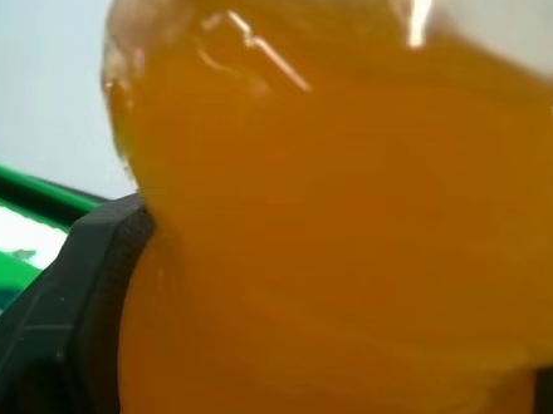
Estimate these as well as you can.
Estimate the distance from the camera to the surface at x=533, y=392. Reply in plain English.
2.7 inches from the camera.
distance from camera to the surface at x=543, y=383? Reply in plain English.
Its depth is about 2.7 inches.
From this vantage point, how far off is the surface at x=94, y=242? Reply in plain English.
2.7 inches from the camera.
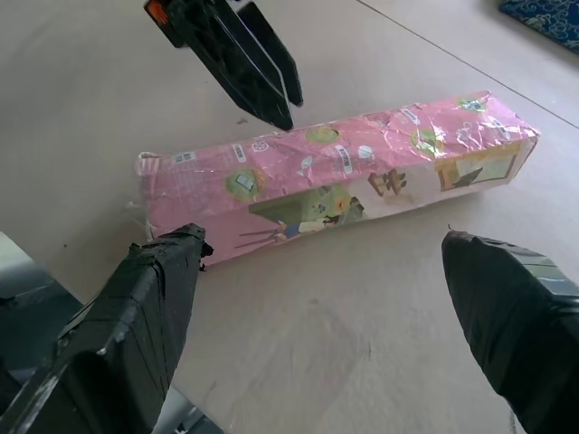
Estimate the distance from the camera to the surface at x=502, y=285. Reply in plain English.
2.9 inches from the camera.
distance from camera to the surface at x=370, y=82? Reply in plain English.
Its depth is about 13.3 inches.
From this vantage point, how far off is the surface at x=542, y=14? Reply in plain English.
15.4 inches from the camera.
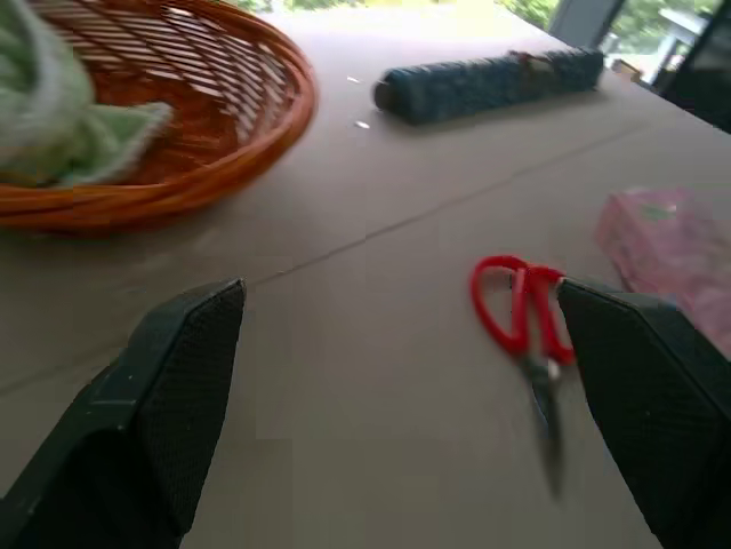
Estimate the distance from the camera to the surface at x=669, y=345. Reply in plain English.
2.6 inches from the camera.
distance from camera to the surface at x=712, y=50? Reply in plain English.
Its depth is about 41.2 inches.
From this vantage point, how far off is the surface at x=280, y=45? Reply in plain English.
12.2 inches from the camera.
